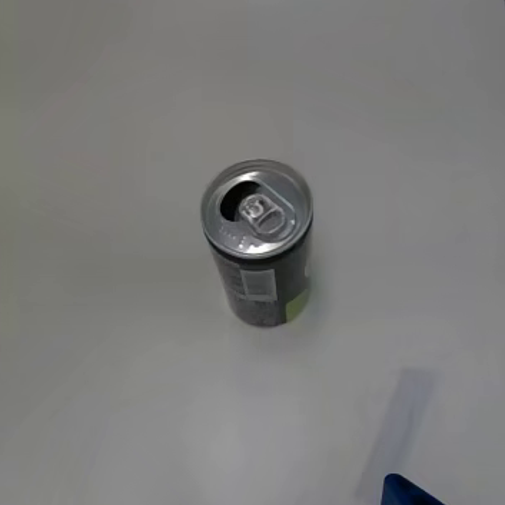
Can I get the width of the can seen at (258,228)? Close to 47 mm.
